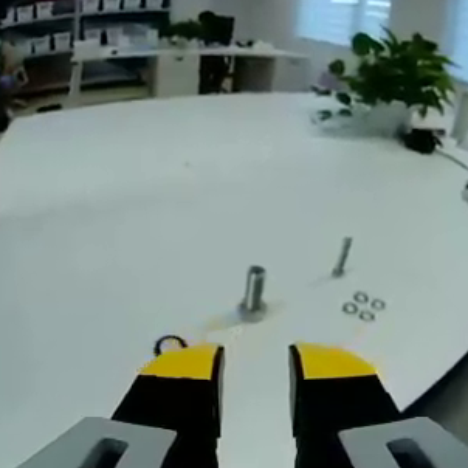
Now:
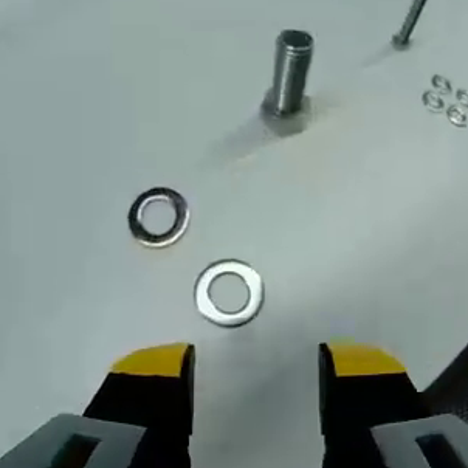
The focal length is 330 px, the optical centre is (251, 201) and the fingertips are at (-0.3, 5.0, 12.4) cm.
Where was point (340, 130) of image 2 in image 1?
[285, 322]
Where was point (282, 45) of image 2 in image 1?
[250, 273]
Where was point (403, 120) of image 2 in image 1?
[327, 319]
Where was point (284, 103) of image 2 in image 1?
[250, 304]
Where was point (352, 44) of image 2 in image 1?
[303, 272]
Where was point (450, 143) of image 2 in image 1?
[356, 333]
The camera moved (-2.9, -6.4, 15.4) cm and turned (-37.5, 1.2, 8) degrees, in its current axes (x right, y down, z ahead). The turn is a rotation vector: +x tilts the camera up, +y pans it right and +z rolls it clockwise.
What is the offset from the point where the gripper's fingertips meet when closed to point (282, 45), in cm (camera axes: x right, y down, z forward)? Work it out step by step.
In image 1: (250, 273)
Lens distortion: too large to triangulate
Depth by eye ≈ 15.2 cm
Right of the camera ≈ 1.6 cm
Down from the camera ≈ -7.8 cm
From the fingertips = (right, down, depth) − fingertips = (1.6, -7.8, 15.2) − (-0.3, 5.0, 12.4) = (1.9, -12.8, 2.8) cm
Between the fingers? no
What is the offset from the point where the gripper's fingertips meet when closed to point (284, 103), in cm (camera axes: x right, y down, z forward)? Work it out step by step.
In image 1: (250, 304)
Lens distortion: small
Corrected for the turn = (250, 304) rotated by (37.5, -1.2, -8) degrees = (242, 80)
Disparity in x = 242 − 284 = -42 px
Pixels from centre = 242 − 251 = -9 px
Depth = (focal length × move right − pixels from centre × move ahead) / disparity = (330 × (-2.9) − (-9) × 15.4) / (-42) = (-957 − (-138.6)) / (-42) = -818.4 / (-42) = 19.5 cm
Right of the camera ≈ 2.0 cm
Down from the camera ≈ -6.0 cm
From the fingertips = (right, down, depth) − fingertips = (2.0, -6.0, 19.5) − (-0.3, 5.0, 12.4) = (2.3, -11.0, 7.1) cm
Between the fingers? no
